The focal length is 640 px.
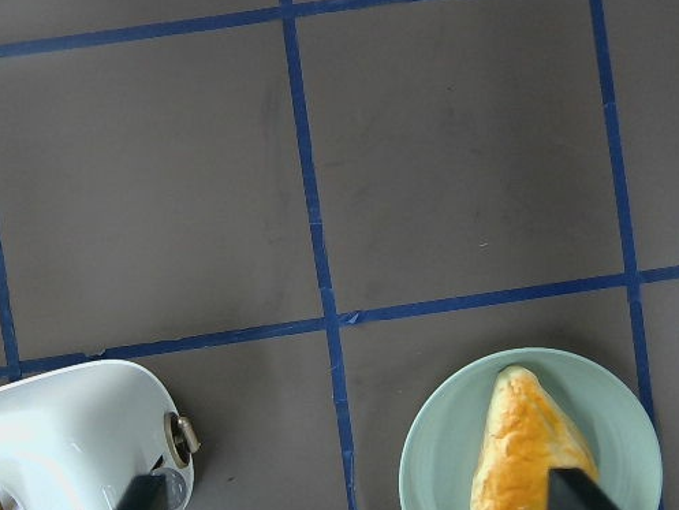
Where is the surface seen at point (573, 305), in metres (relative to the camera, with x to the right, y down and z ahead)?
(0.181, 0.039, 0.503)

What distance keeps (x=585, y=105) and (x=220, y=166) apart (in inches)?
11.17

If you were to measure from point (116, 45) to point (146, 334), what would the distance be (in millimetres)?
220

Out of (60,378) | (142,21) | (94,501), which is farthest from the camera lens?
(142,21)

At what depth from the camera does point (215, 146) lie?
0.480 metres

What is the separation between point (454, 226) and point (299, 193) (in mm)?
121

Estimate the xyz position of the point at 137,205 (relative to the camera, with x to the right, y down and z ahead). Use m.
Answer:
(-0.154, -0.037, 0.477)

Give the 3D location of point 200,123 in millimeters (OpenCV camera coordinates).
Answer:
(-106, -100, 478)

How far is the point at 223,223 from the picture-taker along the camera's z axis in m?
0.482

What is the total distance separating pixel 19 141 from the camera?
0.469 meters

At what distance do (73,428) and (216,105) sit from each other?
0.257m

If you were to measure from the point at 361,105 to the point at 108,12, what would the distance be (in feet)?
0.665

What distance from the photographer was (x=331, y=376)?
1.613ft

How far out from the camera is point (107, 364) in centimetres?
46.2

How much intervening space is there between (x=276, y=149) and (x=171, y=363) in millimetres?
182

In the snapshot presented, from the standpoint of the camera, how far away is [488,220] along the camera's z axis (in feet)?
1.628

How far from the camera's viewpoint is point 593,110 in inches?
19.66

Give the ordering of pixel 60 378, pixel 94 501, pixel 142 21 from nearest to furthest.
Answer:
pixel 94 501
pixel 60 378
pixel 142 21

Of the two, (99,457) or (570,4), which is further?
(570,4)

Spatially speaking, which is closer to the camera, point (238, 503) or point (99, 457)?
point (99, 457)

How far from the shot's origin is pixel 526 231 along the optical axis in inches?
19.63

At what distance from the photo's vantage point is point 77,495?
1.054ft

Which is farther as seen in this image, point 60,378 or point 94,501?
point 60,378
